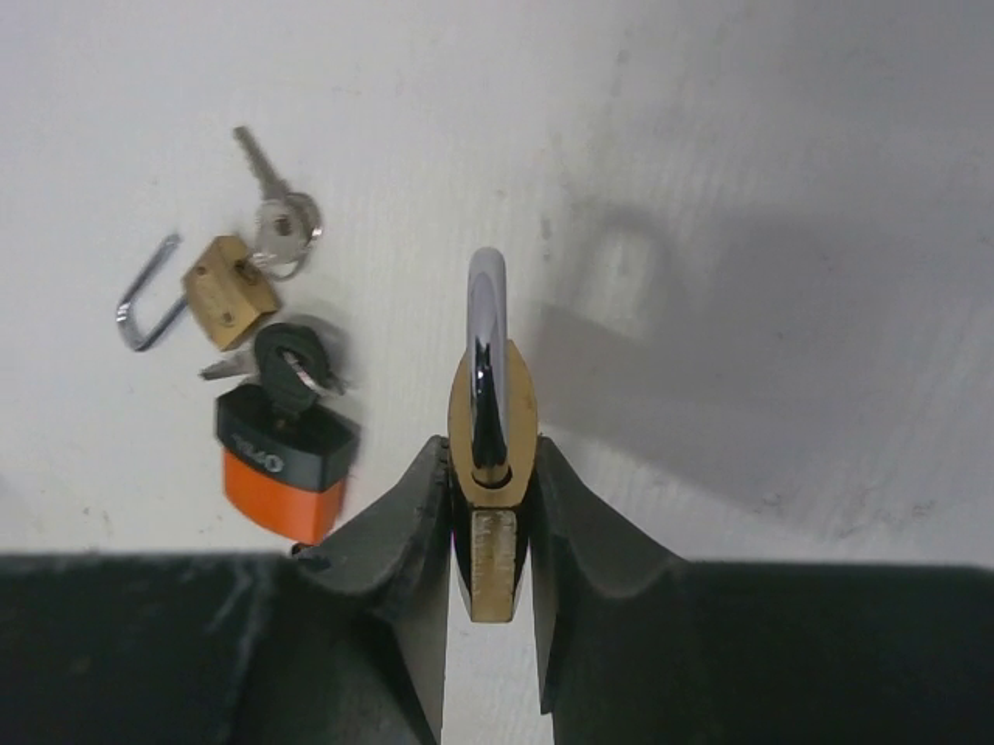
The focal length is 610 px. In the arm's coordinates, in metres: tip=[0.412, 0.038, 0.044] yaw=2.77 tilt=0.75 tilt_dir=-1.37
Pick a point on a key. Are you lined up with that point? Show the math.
Key: at (288, 216)
Going straight down, the gripper lands at: (532, 419)
Offset right in the image ≈ -0.078 m
Offset up in the image ≈ 0.054 m
Image right, in the arm's axes = (cos(yaw), sin(yaw)) = (cos(2.77), sin(2.77)) = (-0.932, 0.363)
Image up, in the arm's axes = (-sin(yaw), cos(yaw)) = (-0.363, -0.932)
Move = offset right · image right + offset up · image up = -0.078 · (-0.932, 0.363) + 0.054 · (-0.363, -0.932) = (0.053, -0.079) m
Target = tip + move = (0.412, 0.038) + (0.053, -0.079) = (0.465, -0.041) m
Distance to move = √(0.053² + (-0.079)²) = 0.095 m
Lined up (within 0.02 m)? 0.095 ≥ 0.02, so no
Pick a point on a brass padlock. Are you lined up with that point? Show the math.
Brass padlock: at (229, 295)
Going straight down, the gripper lands at: (532, 419)
Offset right in the image ≈ -0.101 m
Offset up in the image ≈ 0.029 m
Image right, in the arm's axes = (cos(yaw), sin(yaw)) = (cos(2.77), sin(2.77)) = (-0.932, 0.363)
Image up, in the arm's axes = (-sin(yaw), cos(yaw)) = (-0.363, -0.932)
Move = offset right · image right + offset up · image up = -0.101 · (-0.932, 0.363) + 0.029 · (-0.363, -0.932) = (0.084, -0.064) m
Target = tip + move = (0.412, 0.038) + (0.084, -0.064) = (0.496, -0.026) m
Distance to move = √(0.084² + (-0.064)²) = 0.106 m
Lined up (within 0.02 m)? 0.106 ≥ 0.02, so no
